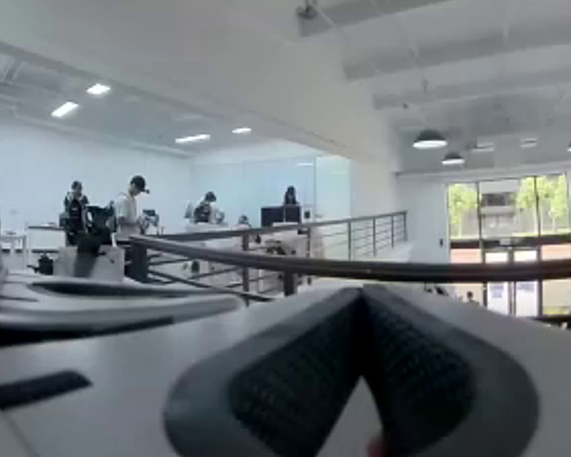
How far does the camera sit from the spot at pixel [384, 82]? 193.0 in
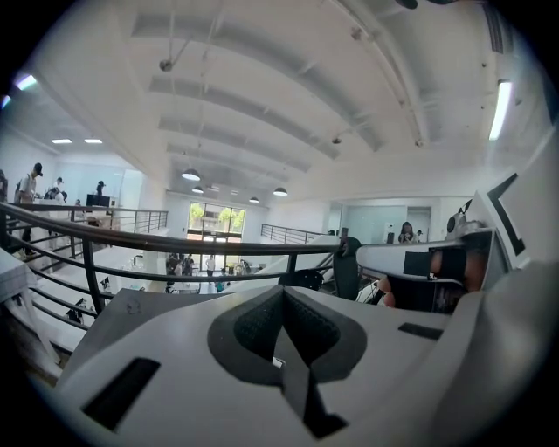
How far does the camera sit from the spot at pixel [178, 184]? 199.9 in
